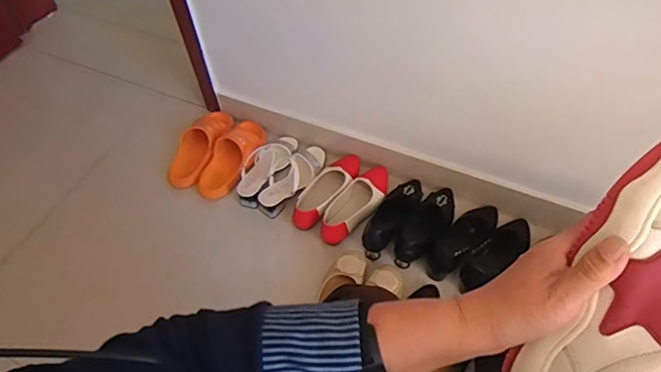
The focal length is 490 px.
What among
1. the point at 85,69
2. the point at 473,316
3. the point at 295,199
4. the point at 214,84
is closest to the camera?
the point at 473,316

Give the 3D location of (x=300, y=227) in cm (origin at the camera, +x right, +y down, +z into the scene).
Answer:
(-7.2, 9.8, 116.1)

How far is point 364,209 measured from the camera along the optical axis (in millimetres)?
1151

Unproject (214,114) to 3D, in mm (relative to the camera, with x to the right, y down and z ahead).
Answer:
(-321, -199, 1372)

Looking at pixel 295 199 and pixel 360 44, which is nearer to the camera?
pixel 295 199

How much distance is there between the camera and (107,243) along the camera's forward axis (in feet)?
3.97

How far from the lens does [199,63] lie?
1.27 metres

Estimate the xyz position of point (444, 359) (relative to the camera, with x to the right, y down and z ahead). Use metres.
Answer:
(0.083, 0.127, 0.361)

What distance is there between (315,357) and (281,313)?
1.86 inches

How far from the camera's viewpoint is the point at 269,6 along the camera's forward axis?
132.8 cm

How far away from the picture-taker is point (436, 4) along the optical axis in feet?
4.21

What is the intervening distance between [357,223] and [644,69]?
28.03 inches

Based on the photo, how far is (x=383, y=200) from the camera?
3.843ft

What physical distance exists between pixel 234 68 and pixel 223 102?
0.391ft

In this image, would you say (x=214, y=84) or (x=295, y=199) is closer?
(x=295, y=199)

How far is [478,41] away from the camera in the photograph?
50.91 inches

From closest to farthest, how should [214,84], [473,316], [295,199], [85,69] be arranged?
[473,316], [295,199], [214,84], [85,69]

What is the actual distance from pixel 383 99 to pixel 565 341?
1.25 metres

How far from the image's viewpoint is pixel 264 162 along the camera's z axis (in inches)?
49.37

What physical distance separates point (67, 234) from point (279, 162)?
1.799ft

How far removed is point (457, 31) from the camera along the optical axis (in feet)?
4.28

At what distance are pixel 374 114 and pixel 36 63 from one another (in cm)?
104.0

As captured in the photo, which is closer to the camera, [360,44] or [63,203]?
[63,203]
